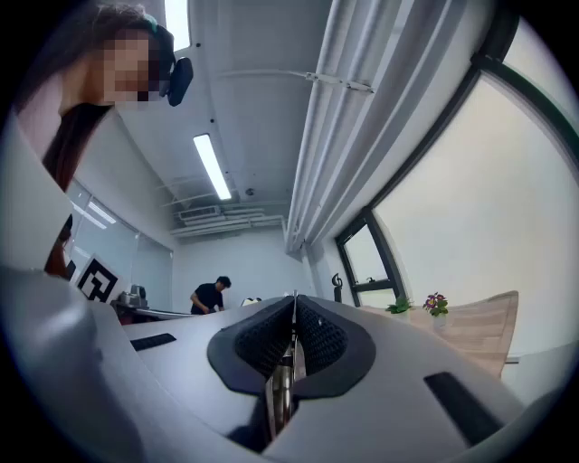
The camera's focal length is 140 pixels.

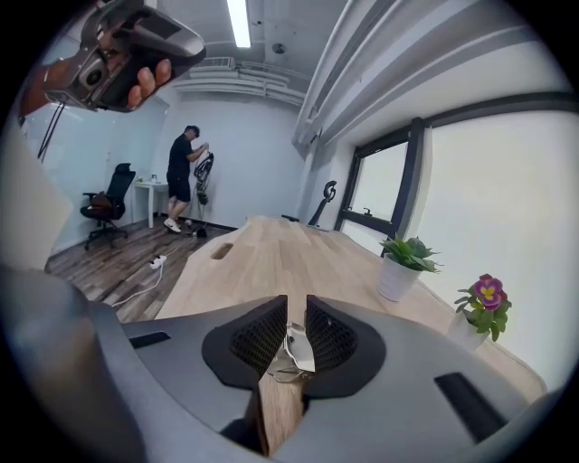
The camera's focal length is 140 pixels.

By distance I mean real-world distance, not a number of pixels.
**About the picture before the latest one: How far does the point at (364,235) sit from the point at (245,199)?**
about 2.56 m

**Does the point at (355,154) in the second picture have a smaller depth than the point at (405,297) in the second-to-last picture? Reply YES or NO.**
NO

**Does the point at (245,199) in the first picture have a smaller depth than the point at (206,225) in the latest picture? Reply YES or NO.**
NO

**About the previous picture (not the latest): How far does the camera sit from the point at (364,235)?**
about 1.59 m

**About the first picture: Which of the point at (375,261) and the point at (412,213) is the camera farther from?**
the point at (375,261)

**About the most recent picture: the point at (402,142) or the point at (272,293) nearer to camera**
the point at (272,293)

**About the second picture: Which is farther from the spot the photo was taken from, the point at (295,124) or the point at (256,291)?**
the point at (295,124)

